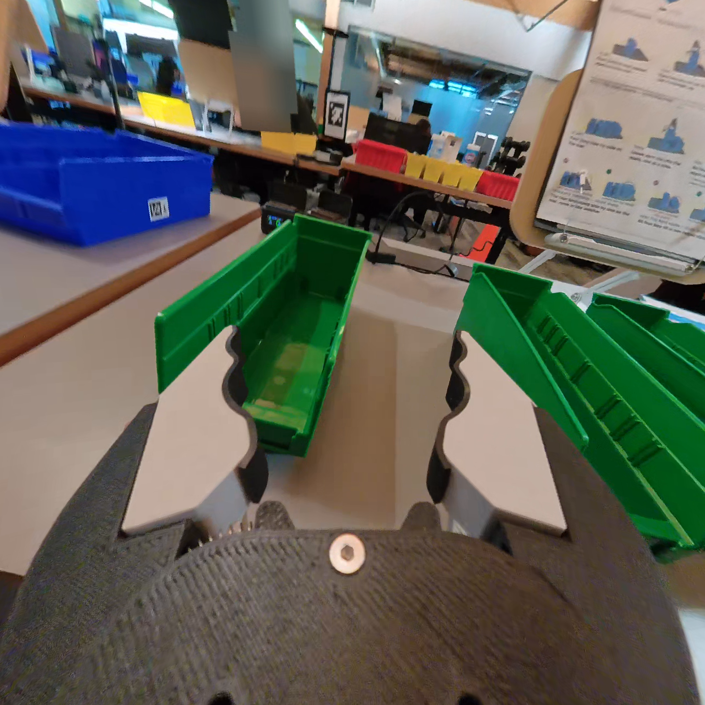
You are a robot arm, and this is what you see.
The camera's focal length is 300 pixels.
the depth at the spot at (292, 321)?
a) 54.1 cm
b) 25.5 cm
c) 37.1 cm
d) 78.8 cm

c

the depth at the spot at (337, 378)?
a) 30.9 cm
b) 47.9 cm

a

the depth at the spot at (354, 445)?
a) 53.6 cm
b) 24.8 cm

b

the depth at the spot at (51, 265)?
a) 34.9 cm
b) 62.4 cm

a

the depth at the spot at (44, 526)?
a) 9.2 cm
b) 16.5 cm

b

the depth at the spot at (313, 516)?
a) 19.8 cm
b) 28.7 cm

a

